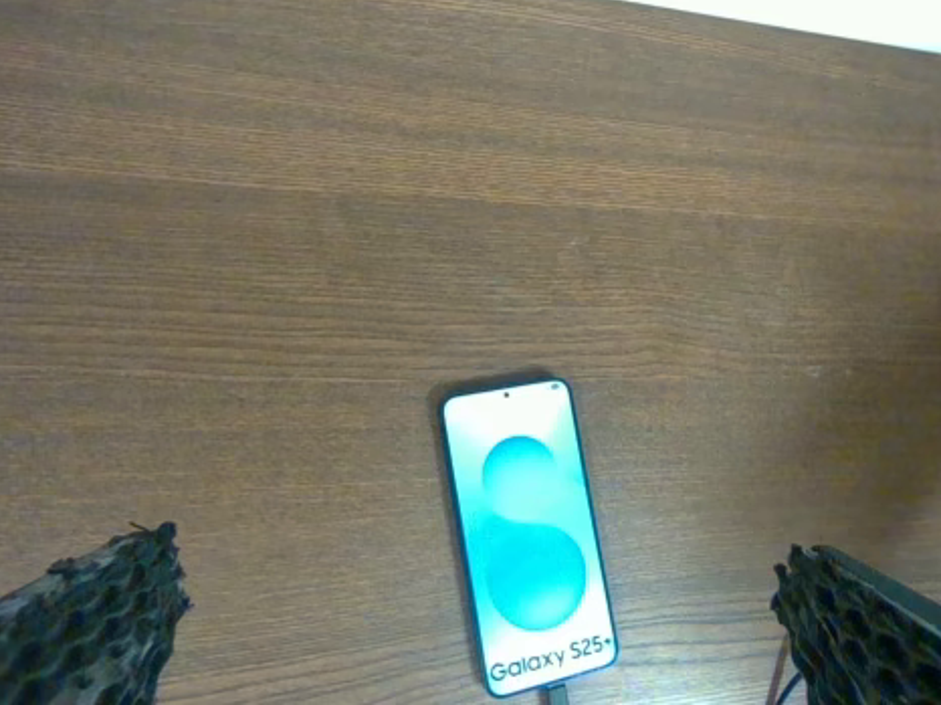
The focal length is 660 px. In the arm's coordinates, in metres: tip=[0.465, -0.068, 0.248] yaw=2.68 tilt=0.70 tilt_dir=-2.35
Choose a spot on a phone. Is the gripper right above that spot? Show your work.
Phone: pixel (513, 441)
Where the gripper would land: (361, 504)
Error right in the image: about 0.079 m
Error up in the image: about 0.035 m
Image right, in the arm's axes = (cos(yaw), sin(yaw)) = (cos(2.68), sin(2.68)) = (-0.895, 0.445)
Image up, in the arm's axes = (-sin(yaw), cos(yaw)) = (-0.445, -0.895)
Move = error right * image right + error up * image up = 0.079 * (-0.895, 0.445) + 0.035 * (-0.445, -0.895) = (-0.086, 0.004) m
New position = tip + move = (0.465, -0.068) + (-0.086, 0.004) = (0.379, -0.064) m
Distance to move = sqrt((-0.086)^2 + 0.004^2) = 0.086 m
Lined up (within 0.02 m)? 0.086 >= 0.02, so no
